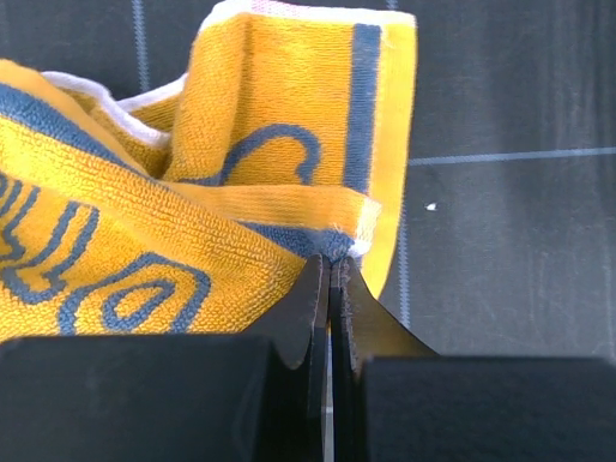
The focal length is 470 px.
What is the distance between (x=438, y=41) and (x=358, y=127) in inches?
2.28

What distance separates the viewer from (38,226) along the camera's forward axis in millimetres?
159

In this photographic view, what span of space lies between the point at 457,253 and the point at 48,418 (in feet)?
0.609

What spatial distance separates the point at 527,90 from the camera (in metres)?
0.187

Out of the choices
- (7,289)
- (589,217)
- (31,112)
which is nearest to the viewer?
(31,112)

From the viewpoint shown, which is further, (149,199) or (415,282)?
(415,282)

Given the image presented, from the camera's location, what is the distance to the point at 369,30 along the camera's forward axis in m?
0.168

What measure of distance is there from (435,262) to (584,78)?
99mm

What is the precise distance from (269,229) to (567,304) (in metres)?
0.141

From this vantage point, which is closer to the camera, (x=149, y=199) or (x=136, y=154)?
(x=149, y=199)

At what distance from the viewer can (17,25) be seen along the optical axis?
19.9 centimetres

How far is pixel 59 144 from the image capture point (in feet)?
0.422

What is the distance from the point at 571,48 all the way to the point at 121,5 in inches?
7.36

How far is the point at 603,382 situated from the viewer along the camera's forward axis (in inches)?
1.27

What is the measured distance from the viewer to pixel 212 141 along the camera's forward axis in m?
0.158

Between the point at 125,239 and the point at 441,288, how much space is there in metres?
0.128

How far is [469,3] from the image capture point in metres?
0.184

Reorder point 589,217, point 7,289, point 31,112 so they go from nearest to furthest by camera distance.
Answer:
point 31,112 → point 7,289 → point 589,217

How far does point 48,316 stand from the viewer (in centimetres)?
14.5

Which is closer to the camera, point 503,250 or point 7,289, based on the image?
point 7,289

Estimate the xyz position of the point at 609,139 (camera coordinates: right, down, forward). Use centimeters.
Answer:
(12.8, -3.8, 18.8)

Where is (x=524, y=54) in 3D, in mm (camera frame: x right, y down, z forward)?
(90, -73, 186)

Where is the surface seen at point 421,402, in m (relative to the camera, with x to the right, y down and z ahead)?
(0.008, 0.012, 0.032)
